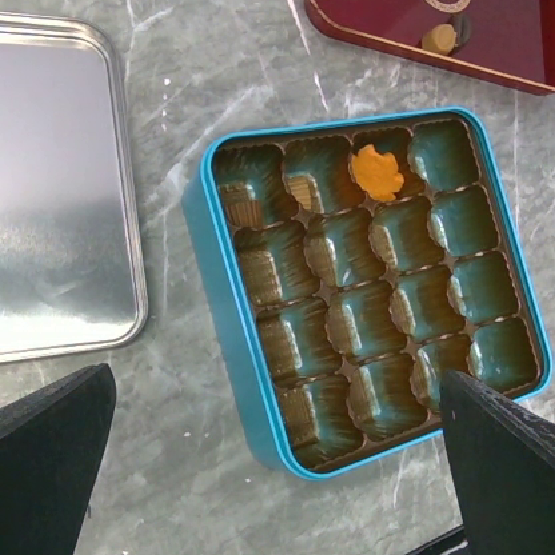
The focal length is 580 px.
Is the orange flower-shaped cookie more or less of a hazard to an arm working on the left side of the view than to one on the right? less
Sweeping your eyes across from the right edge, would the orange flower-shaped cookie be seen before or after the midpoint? before
